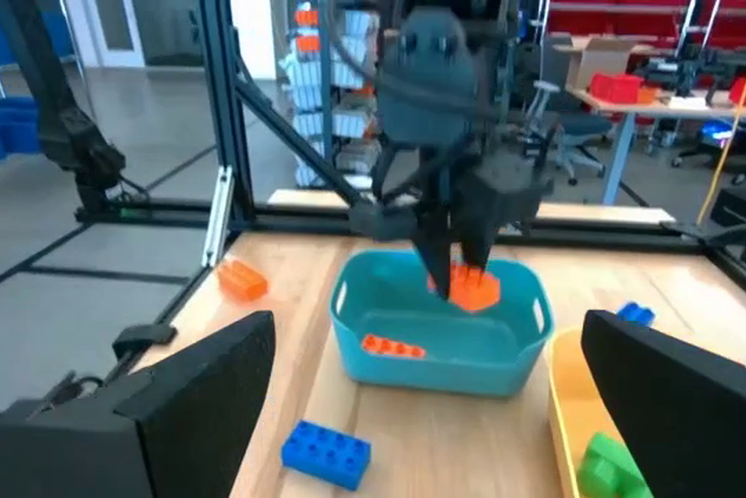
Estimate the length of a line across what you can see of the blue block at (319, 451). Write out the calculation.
Physical span ~ 6.4 cm
Opposite edges: (288, 440), (365, 468)
Span in pixels = sqrt((365 - 288)**2 + (468 - 440)**2) = 82 px
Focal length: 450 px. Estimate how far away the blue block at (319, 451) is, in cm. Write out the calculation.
Depth = focal length * physical span / span in pixels = 450 * 6.4 / 82 = 35.1 cm
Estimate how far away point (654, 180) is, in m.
3.426
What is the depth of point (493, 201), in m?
0.309
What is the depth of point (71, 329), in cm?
173.7
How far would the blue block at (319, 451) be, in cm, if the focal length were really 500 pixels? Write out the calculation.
Depth = focal length * physical span / span in pixels = 500 * 6.4 / 82 = 39.0 cm
